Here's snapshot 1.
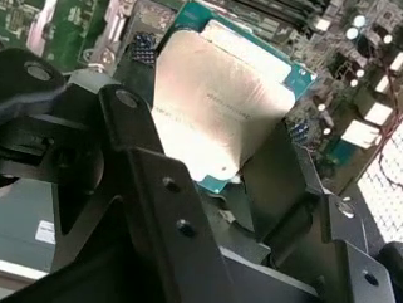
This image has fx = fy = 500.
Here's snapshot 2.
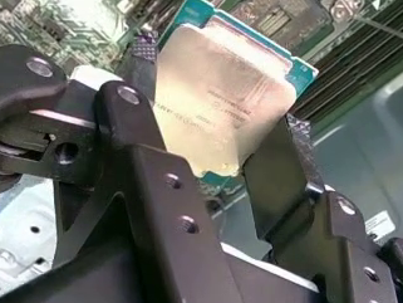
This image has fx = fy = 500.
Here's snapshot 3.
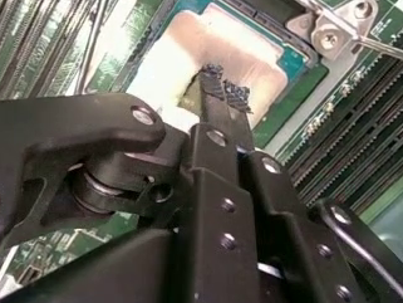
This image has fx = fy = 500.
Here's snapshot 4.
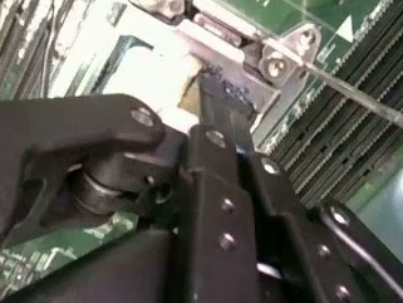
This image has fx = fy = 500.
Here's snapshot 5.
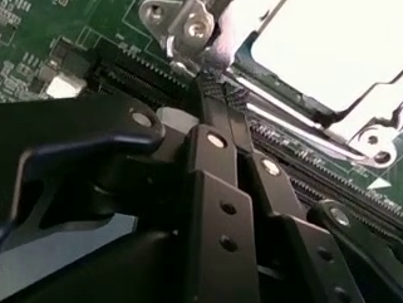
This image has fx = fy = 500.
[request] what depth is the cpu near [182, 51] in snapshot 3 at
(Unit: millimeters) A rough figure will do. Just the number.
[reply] 156
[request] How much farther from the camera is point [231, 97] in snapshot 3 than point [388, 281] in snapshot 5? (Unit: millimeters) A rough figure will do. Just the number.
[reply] 49
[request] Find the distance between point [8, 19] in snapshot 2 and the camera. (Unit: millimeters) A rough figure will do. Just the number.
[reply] 323
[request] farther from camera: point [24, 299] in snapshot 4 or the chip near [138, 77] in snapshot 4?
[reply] chip near [138, 77] in snapshot 4
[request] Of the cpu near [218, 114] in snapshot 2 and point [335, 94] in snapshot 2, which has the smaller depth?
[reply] cpu near [218, 114] in snapshot 2
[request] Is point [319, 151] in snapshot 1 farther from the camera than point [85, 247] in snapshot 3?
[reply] yes
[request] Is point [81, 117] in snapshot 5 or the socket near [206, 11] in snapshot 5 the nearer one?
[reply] point [81, 117] in snapshot 5
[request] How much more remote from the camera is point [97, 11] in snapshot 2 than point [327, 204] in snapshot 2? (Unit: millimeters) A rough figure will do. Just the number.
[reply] 203
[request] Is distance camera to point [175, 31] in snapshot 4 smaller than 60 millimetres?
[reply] no
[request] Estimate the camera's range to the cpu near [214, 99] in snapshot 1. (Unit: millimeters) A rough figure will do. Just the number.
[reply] 148
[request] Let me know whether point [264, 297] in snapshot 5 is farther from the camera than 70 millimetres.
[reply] yes
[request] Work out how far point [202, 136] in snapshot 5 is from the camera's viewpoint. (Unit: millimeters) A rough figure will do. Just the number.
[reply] 119
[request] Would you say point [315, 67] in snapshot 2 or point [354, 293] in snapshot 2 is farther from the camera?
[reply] point [315, 67] in snapshot 2
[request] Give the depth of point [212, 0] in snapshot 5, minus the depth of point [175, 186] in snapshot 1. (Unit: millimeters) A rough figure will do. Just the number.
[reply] 54
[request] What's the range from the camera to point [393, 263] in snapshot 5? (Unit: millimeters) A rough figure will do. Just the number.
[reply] 110
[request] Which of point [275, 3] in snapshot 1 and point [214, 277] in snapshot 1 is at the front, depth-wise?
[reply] point [214, 277] in snapshot 1
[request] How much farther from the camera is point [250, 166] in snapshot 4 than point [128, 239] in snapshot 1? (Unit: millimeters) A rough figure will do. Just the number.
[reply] 45
